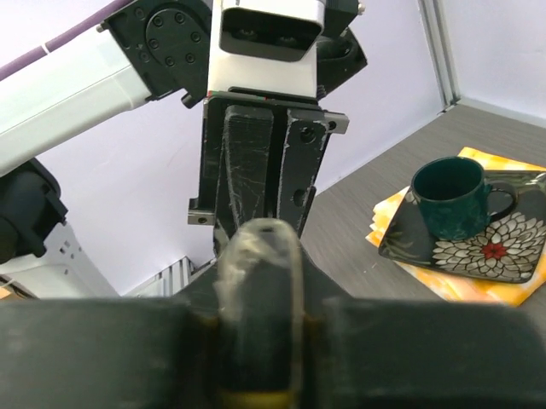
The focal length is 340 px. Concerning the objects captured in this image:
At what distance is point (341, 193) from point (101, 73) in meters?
0.533

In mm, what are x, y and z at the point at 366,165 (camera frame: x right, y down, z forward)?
(196, -82, 709)

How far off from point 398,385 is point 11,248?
36.3 cm

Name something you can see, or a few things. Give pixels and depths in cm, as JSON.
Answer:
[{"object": "dark teal cup", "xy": [452, 200], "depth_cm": 41.0}, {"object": "orange cloth", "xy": [503, 285], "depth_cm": 38.2}]

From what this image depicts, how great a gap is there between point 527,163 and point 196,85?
0.536 metres

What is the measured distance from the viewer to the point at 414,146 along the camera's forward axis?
26.72 inches

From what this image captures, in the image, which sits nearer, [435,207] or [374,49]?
[435,207]

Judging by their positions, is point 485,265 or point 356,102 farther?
point 356,102

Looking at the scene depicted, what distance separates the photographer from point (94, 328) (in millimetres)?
31

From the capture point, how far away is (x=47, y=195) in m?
0.338

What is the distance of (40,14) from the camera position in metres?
0.517

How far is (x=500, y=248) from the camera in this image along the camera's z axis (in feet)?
1.382

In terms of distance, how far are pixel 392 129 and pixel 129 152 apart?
577 millimetres

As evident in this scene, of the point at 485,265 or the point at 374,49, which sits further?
the point at 374,49

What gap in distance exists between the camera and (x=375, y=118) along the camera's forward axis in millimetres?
749

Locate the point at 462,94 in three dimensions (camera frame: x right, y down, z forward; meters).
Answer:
(0.418, -0.244, 0.734)

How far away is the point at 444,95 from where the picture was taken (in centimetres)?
75.5

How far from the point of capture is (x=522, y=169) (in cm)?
47.8
